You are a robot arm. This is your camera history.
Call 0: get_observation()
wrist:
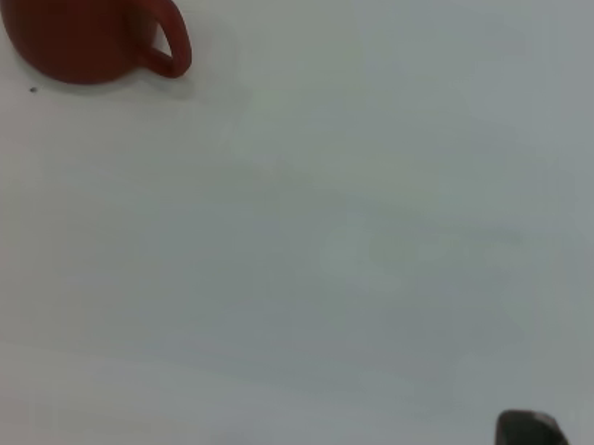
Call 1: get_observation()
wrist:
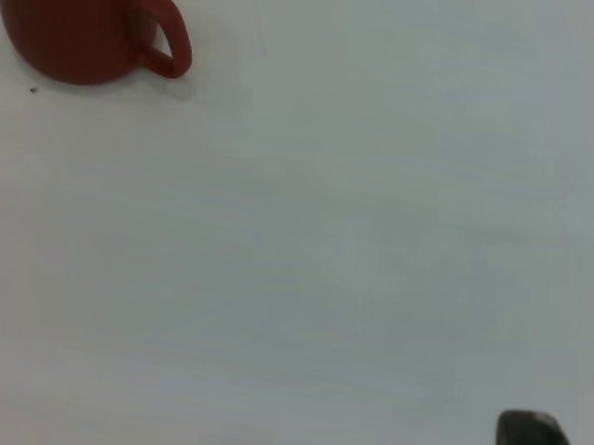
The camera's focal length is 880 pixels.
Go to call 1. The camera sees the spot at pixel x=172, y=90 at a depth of 59 centimeters.
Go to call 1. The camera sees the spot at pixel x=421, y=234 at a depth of 55 centimeters.
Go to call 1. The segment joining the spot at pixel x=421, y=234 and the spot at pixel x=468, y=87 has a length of 13 centimeters.
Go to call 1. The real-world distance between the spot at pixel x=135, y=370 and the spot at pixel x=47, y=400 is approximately 5 centimeters.
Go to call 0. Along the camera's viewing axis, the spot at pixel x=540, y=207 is 56 centimeters out.
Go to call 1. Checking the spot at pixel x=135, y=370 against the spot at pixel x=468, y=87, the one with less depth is the spot at pixel x=135, y=370.
